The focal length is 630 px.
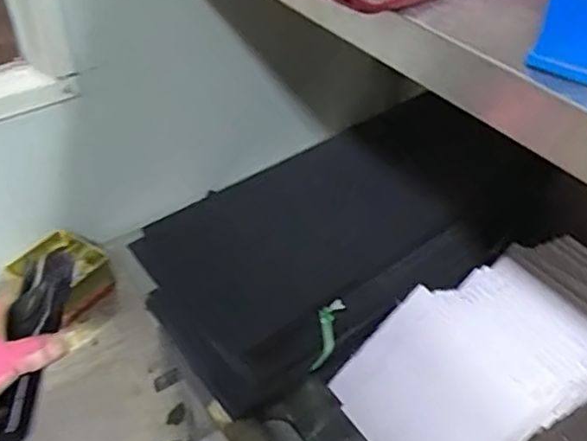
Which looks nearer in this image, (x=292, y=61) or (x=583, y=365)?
(x=583, y=365)

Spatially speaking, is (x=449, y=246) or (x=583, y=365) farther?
(x=449, y=246)

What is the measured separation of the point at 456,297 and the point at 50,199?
0.564 m

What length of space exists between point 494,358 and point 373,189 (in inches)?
9.13

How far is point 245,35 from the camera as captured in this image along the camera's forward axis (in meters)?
0.830

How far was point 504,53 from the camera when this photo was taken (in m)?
0.440

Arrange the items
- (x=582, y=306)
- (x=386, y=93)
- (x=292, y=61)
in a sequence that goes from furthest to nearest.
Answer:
(x=386, y=93)
(x=292, y=61)
(x=582, y=306)

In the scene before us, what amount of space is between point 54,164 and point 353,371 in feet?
1.590

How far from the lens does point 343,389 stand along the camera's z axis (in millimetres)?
770

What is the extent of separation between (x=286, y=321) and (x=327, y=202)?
14.4 cm

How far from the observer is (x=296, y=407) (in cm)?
78.1

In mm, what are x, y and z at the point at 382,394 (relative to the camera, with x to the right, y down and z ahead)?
(106, 208, 747)

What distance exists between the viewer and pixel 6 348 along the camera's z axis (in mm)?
509

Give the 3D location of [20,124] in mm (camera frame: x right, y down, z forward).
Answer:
(-341, -120, 776)

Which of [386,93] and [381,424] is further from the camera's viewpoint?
[386,93]

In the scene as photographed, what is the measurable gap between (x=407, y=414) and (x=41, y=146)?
1.882 ft

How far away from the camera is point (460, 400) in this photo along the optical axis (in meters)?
0.703

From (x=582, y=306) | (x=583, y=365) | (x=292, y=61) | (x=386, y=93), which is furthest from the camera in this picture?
(x=386, y=93)

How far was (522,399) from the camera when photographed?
66.9cm

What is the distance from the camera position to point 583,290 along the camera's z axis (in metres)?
0.778

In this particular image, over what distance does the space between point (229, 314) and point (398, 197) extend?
0.226 meters

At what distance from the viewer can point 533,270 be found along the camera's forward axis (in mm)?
800

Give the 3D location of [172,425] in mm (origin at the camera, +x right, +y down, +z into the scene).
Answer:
(-143, 244, 735)
